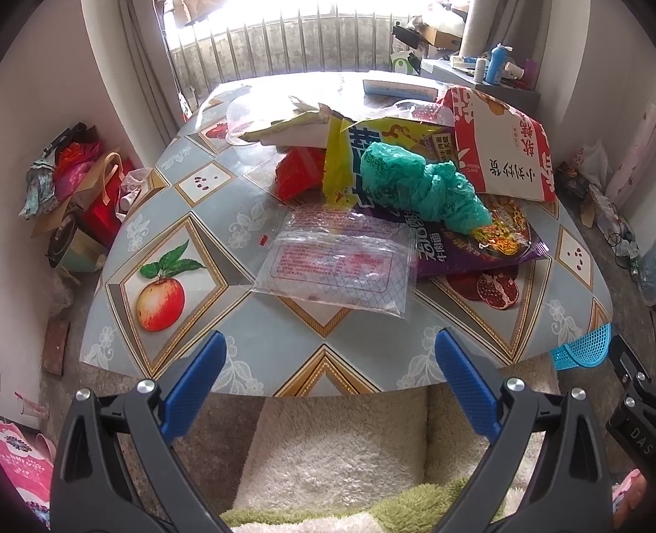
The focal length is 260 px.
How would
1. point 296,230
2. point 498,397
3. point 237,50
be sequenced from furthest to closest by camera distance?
point 237,50
point 296,230
point 498,397

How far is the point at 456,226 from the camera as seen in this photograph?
0.192 meters

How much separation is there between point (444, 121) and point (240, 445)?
0.783m

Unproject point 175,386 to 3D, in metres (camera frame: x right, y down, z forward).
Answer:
(-0.050, 0.040, 0.069)

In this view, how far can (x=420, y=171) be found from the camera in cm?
19.4

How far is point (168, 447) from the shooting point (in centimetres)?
4.4

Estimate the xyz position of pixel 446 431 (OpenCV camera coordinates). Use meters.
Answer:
(0.091, 0.129, 0.157)

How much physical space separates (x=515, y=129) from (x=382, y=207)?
21.4cm

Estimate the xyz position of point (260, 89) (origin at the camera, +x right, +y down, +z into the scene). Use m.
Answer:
(-0.153, -0.395, 0.471)

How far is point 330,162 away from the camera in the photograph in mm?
214

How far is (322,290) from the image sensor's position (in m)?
0.181

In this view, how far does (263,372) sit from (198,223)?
170mm

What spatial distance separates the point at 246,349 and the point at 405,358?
0.113m

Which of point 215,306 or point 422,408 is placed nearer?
point 422,408

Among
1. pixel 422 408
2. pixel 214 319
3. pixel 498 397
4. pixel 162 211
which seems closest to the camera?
pixel 498 397

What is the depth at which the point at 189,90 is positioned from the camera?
1.627 m

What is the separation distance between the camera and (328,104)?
1.276ft

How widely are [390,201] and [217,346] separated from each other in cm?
17.1

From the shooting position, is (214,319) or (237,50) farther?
(237,50)

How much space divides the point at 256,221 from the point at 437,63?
1163 millimetres

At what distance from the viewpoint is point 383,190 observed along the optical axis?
7.97 inches

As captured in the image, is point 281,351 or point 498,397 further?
point 281,351

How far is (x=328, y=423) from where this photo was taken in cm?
16.1
